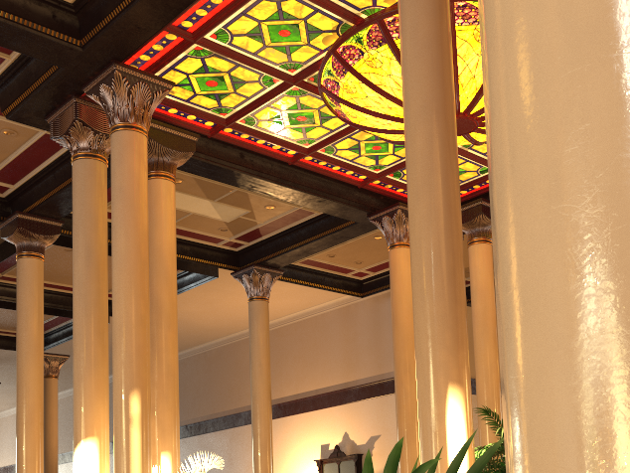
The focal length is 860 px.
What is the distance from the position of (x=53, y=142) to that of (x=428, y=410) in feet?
24.8

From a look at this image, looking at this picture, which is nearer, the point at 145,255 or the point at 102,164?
the point at 145,255

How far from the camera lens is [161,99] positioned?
945 centimetres

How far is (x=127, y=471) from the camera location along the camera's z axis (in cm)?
804

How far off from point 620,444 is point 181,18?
28.7ft

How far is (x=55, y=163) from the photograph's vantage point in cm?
1190

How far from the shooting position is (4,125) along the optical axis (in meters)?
11.0

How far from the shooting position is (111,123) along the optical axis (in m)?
9.26

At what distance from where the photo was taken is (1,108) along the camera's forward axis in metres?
10.2

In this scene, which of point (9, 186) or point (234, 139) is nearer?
point (234, 139)

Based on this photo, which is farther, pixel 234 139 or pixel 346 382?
pixel 346 382

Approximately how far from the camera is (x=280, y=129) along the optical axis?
36.6 feet

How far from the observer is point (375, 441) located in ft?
56.6

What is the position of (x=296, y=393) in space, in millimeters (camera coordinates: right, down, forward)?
(-406, 3485, 19436)

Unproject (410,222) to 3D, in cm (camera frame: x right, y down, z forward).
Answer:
(62, -9, 578)

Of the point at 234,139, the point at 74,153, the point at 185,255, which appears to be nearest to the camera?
the point at 74,153

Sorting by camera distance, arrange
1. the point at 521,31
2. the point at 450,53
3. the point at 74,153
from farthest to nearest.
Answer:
the point at 74,153 → the point at 450,53 → the point at 521,31

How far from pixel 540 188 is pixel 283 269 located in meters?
15.4

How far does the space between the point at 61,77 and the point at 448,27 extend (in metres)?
4.64

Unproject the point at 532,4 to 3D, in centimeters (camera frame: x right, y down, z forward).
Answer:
(19, -20, 82)

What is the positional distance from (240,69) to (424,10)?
4.00 meters

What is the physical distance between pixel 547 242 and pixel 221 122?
33.7 feet

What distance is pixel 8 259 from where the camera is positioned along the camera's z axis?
1550 cm
